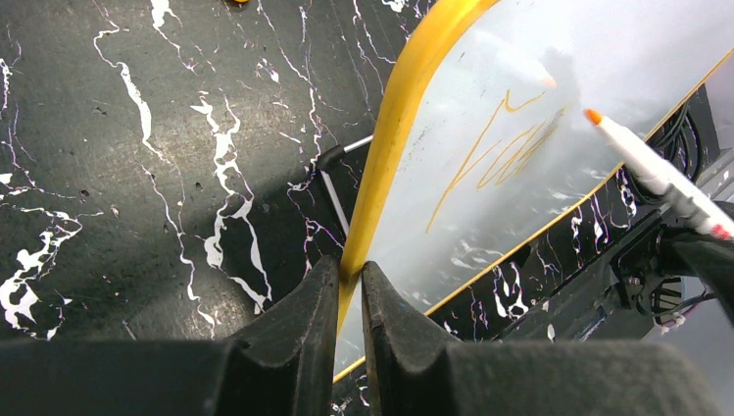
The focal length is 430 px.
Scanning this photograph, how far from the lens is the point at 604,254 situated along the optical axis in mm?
502

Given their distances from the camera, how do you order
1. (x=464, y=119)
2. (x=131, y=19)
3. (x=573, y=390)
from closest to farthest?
(x=573, y=390) < (x=464, y=119) < (x=131, y=19)

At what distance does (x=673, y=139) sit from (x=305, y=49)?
0.542 meters

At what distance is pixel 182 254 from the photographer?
0.873 ft

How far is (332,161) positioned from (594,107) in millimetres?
189

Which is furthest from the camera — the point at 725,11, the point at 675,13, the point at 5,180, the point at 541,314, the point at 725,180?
the point at 725,180

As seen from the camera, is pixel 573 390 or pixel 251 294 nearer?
pixel 573 390

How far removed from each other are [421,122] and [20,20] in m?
0.256

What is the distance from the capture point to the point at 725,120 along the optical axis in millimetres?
688

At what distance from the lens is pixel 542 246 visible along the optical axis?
44.6 cm

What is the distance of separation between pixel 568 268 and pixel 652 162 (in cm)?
34.5

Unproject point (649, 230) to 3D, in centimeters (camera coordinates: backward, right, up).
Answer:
(-53.5, 35.4, -2.8)

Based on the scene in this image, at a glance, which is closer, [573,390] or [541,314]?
[573,390]

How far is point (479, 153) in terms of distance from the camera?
0.439 feet

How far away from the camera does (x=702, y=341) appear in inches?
24.00

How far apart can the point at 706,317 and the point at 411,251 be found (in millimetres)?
666

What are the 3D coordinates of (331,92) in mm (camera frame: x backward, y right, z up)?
(-327, -27, 89)

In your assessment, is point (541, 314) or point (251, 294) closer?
point (251, 294)

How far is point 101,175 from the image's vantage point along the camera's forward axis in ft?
0.801

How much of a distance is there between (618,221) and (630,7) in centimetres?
46.3

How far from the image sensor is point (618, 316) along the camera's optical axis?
0.511 m

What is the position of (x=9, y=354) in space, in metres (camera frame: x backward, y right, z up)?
(-0.032, -0.028, -0.012)

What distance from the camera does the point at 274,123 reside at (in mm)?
302
